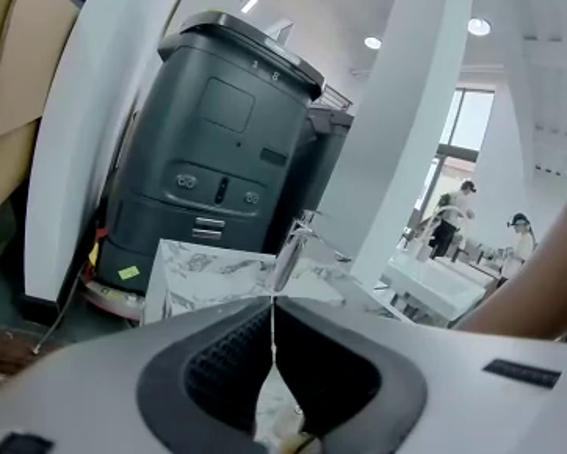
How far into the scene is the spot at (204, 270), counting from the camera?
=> 420 millimeters
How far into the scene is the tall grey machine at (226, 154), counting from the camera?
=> 671 millimeters
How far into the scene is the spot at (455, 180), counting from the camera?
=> 4826 millimeters
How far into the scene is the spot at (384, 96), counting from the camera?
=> 675 millimeters
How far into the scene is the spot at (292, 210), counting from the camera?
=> 1182 millimeters
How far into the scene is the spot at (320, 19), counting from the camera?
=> 4130 millimeters
